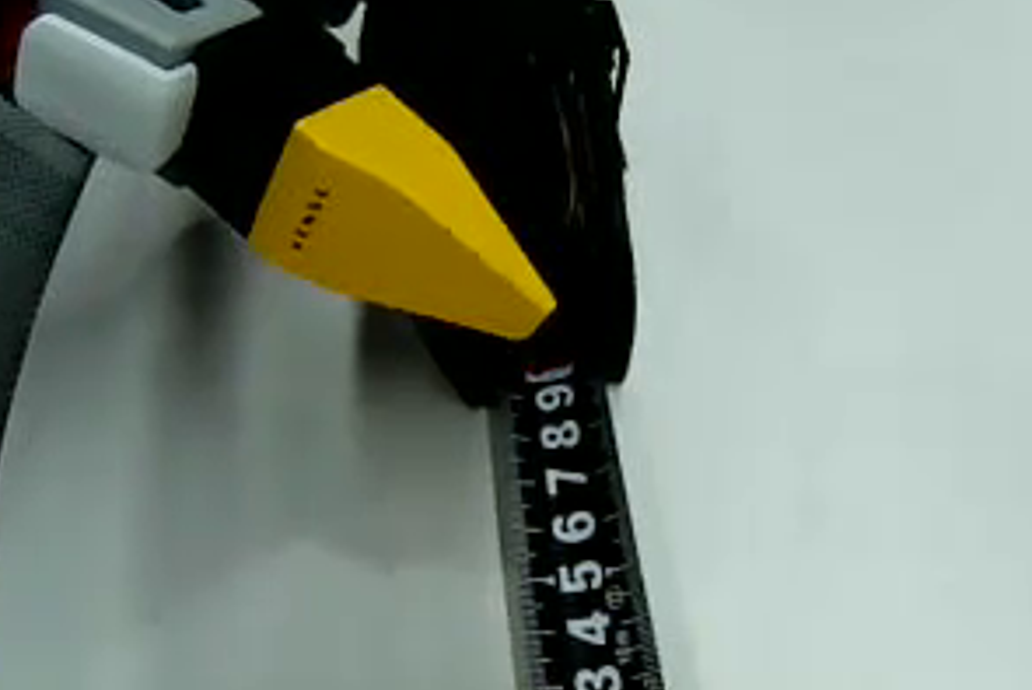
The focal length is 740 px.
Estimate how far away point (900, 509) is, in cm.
14.6
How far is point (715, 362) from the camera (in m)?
0.167
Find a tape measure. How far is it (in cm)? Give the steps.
Location: (585, 639)
Opposite edges: (515, 632), (645, 606)
Size in the image = √((645 − 515)² + (632 − 606)²) = 133 px
Actual size ≈ 2.3 cm
Distance from the camera = focal length × actual size / size in the image = 740 × 2.3 / 133 = 12.8 cm
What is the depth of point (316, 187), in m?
0.106
